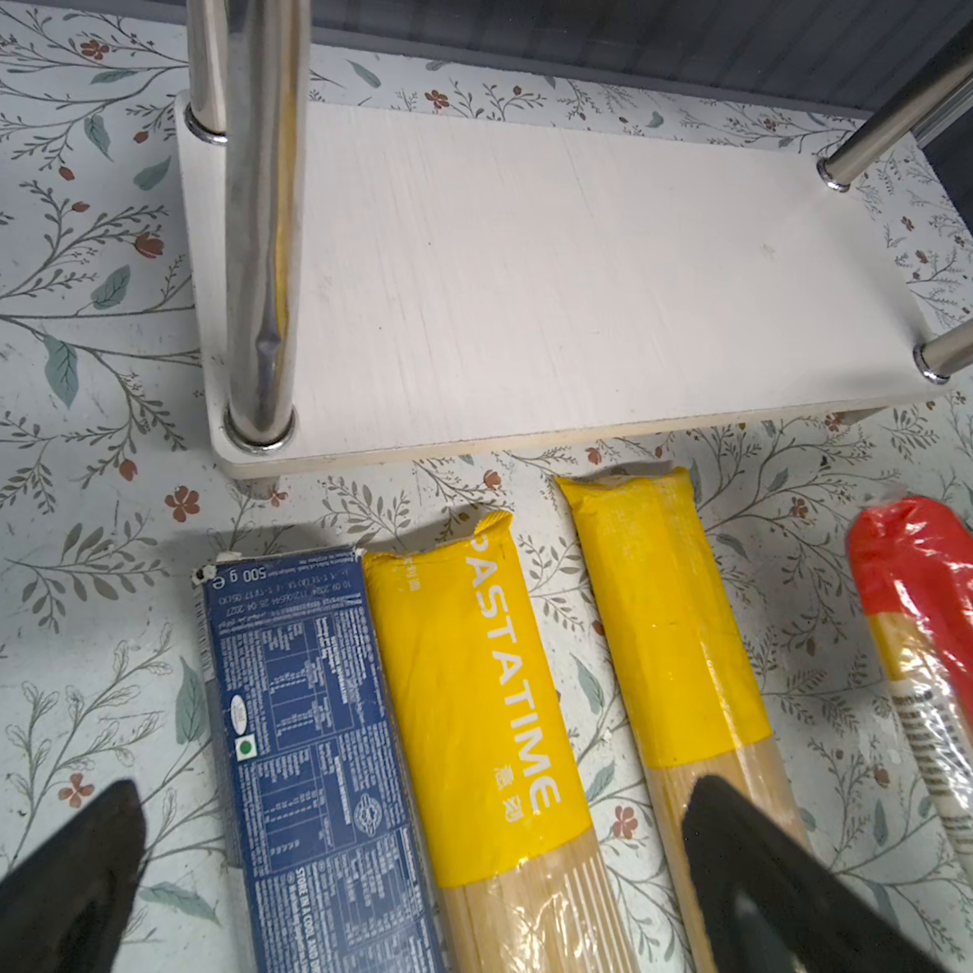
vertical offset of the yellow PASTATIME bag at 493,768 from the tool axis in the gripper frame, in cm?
13.1 cm down.

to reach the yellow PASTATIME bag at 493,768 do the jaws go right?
Yes.

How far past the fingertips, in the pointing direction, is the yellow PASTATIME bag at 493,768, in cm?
11.2 cm.

